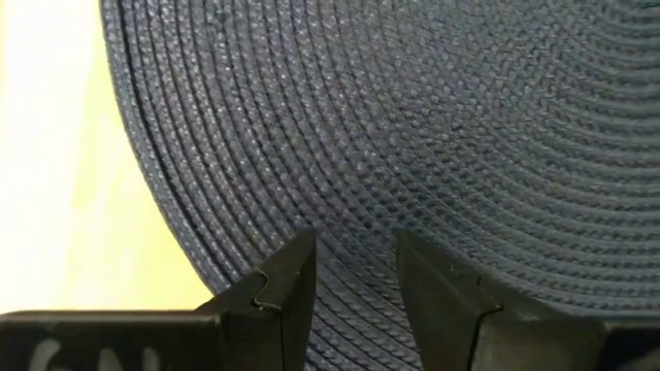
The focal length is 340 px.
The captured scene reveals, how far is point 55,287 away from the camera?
12.1cm

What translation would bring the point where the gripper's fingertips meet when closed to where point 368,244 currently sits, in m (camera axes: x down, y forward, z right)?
(0.001, 0.006, 0.002)

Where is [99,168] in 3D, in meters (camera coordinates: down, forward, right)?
(-0.007, 0.119, -0.084)

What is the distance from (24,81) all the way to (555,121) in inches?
7.34

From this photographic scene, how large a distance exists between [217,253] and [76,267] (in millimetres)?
54

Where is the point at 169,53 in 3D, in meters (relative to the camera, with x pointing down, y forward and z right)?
(-0.046, 0.114, -0.056)

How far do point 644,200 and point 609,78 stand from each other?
4.3 cm

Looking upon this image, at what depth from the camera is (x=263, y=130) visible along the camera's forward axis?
113 millimetres

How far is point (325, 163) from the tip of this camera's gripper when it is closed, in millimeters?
30

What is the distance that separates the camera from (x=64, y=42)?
0.387ft

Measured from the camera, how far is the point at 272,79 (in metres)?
0.113

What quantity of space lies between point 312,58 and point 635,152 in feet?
0.370

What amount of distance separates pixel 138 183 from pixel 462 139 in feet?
0.374

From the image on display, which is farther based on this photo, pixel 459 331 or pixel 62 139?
pixel 62 139

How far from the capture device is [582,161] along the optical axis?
0.110 m

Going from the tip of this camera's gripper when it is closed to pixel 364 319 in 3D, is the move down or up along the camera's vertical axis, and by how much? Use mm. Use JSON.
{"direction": "down", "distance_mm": 27}

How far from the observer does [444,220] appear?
113 mm

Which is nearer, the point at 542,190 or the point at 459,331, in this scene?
the point at 459,331

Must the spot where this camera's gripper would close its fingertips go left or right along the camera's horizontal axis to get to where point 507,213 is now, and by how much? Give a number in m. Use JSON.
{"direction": "right", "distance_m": 0.049}

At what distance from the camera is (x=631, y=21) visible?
112mm

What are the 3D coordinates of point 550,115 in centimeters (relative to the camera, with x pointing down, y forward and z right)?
(-2.4, 11.2, 7.3)

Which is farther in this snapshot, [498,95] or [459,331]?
[498,95]

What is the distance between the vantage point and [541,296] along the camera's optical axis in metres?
0.111

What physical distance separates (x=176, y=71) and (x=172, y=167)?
0.033 m

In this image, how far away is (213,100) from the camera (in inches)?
4.45
